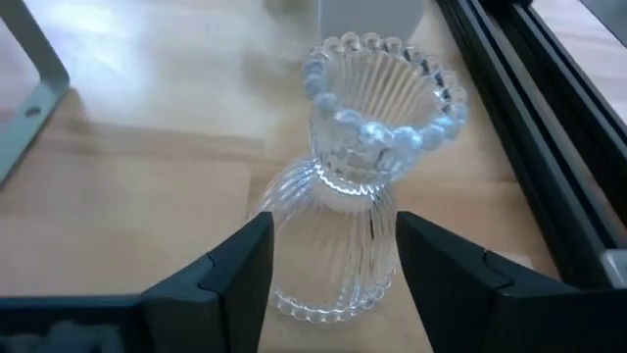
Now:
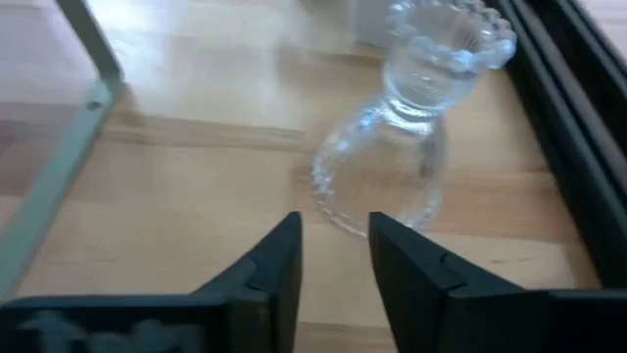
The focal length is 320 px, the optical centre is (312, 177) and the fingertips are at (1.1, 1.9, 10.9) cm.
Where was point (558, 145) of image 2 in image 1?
[524, 154]
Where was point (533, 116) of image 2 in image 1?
[499, 124]
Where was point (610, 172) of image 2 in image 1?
[576, 181]
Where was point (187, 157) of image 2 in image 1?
[136, 167]
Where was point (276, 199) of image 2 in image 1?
[233, 212]
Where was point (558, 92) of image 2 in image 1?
[523, 101]
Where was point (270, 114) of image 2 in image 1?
[232, 122]
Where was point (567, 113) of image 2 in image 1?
[532, 121]
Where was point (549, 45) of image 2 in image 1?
[514, 58]
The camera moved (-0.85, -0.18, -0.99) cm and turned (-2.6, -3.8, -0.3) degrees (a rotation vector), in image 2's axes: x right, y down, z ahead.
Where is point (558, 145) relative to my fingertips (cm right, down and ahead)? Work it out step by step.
Same point in image 1: (524, 154)
Lens distortion: small
Corrected for the turn = (524, 154) rotated by (2.6, 3.8, 0.3) degrees = (557, 139)
Parallax in y = 139 - 145 = -6 px, too small to triangulate
Depth by eye ≈ 18.6 cm
Right of the camera ≈ 14.5 cm
Down from the camera ≈ -1.9 cm
Offset = (right, down, depth) - fingertips = (14.5, -1.9, 18.6) - (1.1, 1.9, 10.9) = (13.4, -3.8, 7.7) cm
Between the fingers? no
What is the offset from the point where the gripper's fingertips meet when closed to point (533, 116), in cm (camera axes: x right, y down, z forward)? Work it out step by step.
Same point in image 1: (499, 124)
Lens distortion: small
Corrected for the turn = (499, 124) rotated by (2.6, 3.8, 0.3) degrees = (531, 107)
Parallax in y = 107 - 116 = -9 px, too small to triangulate
Depth by eye ≈ 20.9 cm
Right of the camera ≈ 14.6 cm
Down from the camera ≈ -4.1 cm
Offset = (right, down, depth) - fingertips = (14.6, -4.1, 20.9) - (1.1, 1.9, 10.9) = (13.5, -6.0, 10.0) cm
Between the fingers? no
